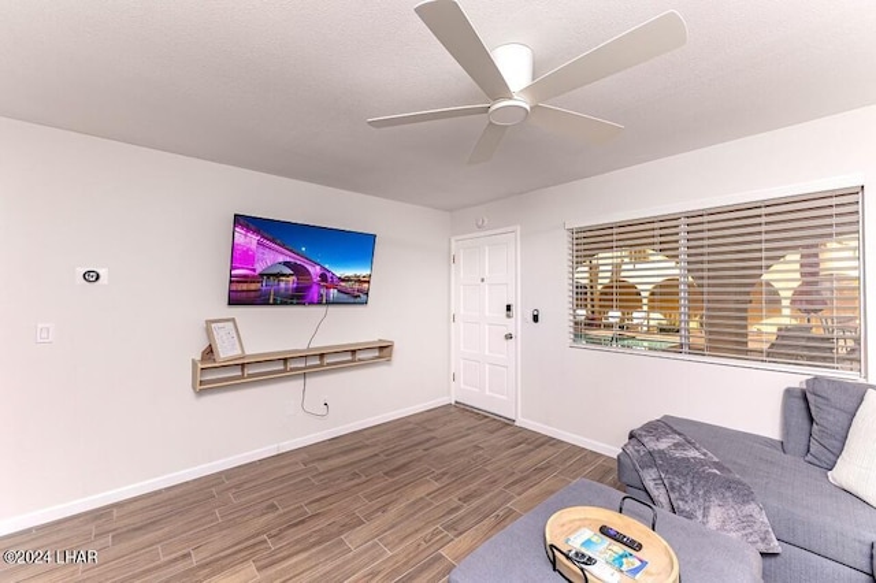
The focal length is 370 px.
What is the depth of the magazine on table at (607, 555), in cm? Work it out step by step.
Endpoints: (567, 537), (637, 577)
Actual size ≈ 29.0 cm
Size in the image = √((637 - 567)² + (577 - 537)²) = 81 px
Distance from the camera = focal length × actual size / size in the image = 370 × 29.0 / 81 = 132.5 cm
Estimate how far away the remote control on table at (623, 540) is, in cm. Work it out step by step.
Endpoints: (599, 527), (642, 548)
Actual size ≈ 17.9 cm
Size in the image = √((642 - 599)² + (548 - 527)²) = 48 px
Distance from the camera = focal length × actual size / size in the image = 370 × 17.9 / 48 = 138.0 cm
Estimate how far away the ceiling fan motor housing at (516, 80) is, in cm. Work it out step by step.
Endpoints: (513, 43), (510, 126)
Actual size ≈ 35.8 cm
Size in the image = √((513 - 510)² + (126 - 43)²) = 83 px
Distance from the camera = focal length × actual size / size in the image = 370 × 35.8 / 83 = 159.6 cm
